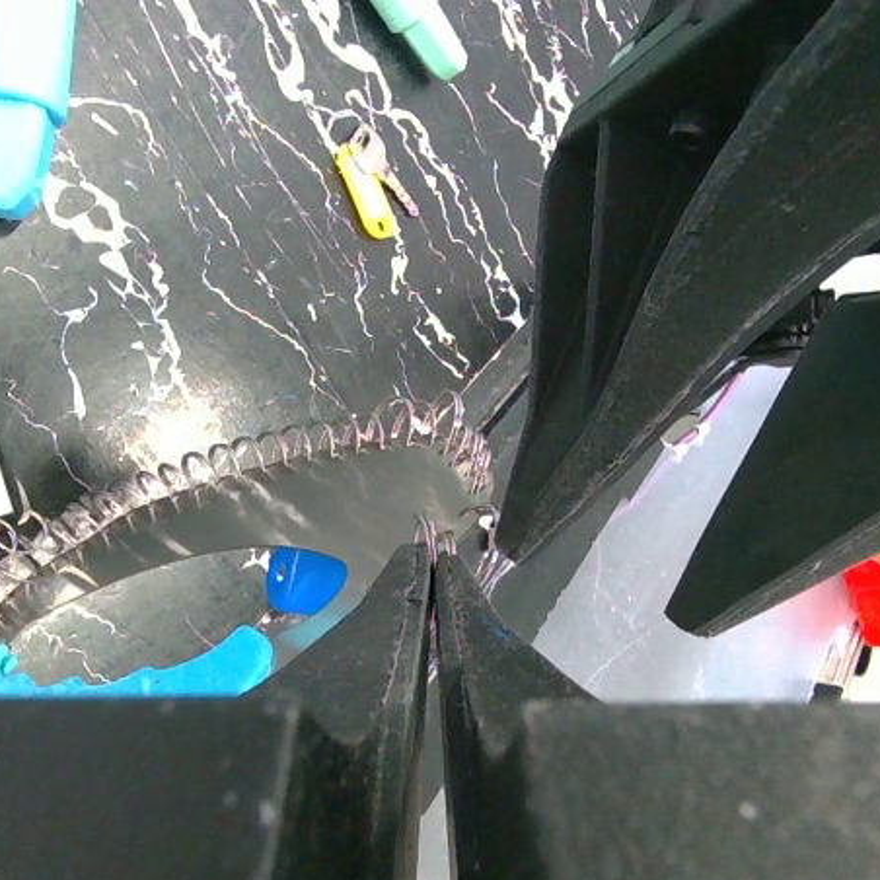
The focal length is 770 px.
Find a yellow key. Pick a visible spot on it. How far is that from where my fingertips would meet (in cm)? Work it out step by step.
Where the fingertips would meet: at (431, 566), depth ≈ 14.9 cm
Yellow key: at (366, 193), depth ≈ 38.2 cm
Ahead = object depth - fingertip depth = 38.2 - 14.9 = 23.3 cm
Right of the fingertips ≈ -3.5 cm
Down from the fingertips ≈ -15.8 cm
Straight-line distance = √(ahead² + right² + down²) = √(23.3² + (-3.5)² + (-15.8)²) = 28.4 cm
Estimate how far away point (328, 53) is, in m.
0.37
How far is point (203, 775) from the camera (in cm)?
3.2
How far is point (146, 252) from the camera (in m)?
0.31
